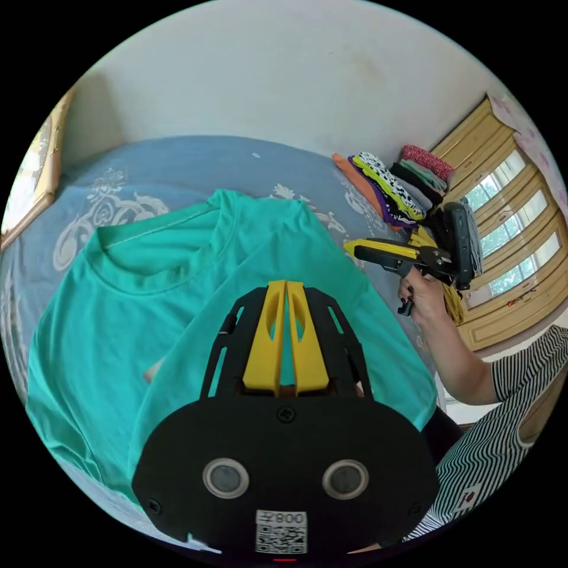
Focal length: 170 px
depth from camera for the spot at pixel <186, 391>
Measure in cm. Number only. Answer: 19.7
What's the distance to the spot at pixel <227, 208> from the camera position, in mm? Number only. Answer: 363
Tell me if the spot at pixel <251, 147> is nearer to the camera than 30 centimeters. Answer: No.
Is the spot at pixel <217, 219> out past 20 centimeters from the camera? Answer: Yes.
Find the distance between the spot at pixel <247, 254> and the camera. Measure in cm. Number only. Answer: 35.5
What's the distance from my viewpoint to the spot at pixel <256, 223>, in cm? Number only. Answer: 39.5
